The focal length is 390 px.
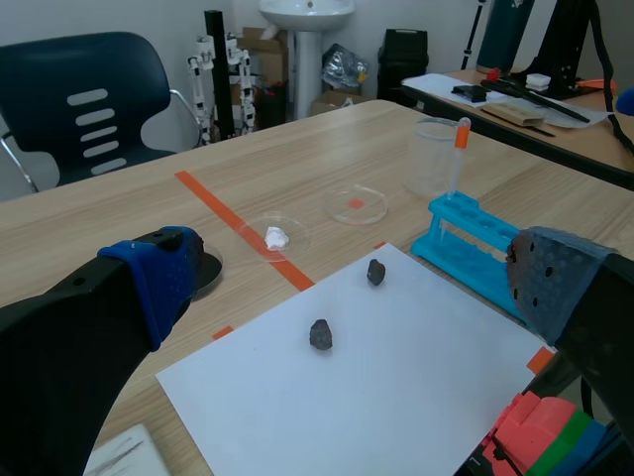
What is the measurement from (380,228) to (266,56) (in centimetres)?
184.2

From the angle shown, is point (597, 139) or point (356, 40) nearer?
point (597, 139)

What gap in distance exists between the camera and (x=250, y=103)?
6.551ft

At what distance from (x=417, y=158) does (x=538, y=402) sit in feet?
1.20

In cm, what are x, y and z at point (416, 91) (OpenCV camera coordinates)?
(26.6, -42.5, 107.4)

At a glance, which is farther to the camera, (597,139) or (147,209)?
(597,139)

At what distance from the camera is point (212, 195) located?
0.56 m

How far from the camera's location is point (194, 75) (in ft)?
6.01

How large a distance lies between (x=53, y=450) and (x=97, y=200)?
1.824 ft

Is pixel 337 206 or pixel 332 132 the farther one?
pixel 332 132

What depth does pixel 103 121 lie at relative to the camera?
3.695 feet

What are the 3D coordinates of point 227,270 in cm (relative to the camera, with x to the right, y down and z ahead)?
(-10.6, 2.8, 44.2)

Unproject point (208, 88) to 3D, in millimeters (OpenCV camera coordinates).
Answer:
(-578, -807, 2001)

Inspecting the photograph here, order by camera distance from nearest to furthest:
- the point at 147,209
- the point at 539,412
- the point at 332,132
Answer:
the point at 539,412 < the point at 147,209 < the point at 332,132

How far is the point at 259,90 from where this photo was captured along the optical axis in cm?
213.8

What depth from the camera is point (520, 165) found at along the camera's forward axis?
681mm

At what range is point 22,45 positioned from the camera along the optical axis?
0.92m

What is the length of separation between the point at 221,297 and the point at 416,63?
223.0cm

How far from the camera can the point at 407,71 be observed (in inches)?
88.83

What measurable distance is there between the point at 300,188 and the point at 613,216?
1.507ft

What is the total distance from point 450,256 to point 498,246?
71 millimetres

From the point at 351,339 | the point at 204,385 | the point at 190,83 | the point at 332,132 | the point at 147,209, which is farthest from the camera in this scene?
the point at 190,83

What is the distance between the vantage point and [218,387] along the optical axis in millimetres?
326
